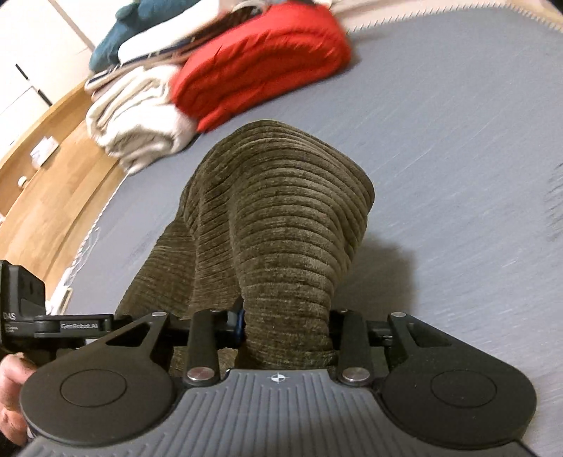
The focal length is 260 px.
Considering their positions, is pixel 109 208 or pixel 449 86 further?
pixel 109 208

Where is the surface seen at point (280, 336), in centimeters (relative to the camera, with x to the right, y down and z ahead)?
(0.0, 3.8, 9.3)

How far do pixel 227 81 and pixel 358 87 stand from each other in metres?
0.39

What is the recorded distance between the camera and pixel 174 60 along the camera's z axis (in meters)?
0.74

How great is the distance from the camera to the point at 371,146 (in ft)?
1.29

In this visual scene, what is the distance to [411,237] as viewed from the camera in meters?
0.27

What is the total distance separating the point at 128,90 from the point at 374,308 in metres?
1.10

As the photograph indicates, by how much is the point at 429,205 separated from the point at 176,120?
2.839 ft

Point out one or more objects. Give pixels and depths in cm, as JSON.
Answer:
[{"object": "grey quilted bed", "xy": [457, 147], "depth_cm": 29.7}, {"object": "folded red blanket", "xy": [261, 63], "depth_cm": 61.9}]

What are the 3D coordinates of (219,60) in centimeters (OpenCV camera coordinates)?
(-17.2, -49.6, 61.1)

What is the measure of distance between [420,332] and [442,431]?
0.156ft

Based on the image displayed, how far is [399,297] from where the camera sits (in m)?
0.24

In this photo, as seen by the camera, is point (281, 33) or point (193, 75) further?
point (193, 75)

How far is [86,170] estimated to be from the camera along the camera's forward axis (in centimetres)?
99.8

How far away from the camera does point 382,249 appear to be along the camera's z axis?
28.0 centimetres

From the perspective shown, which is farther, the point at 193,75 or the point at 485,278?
the point at 193,75

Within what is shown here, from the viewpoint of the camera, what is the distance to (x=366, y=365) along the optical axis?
6.0cm

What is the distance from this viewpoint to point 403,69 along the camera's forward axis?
492 mm
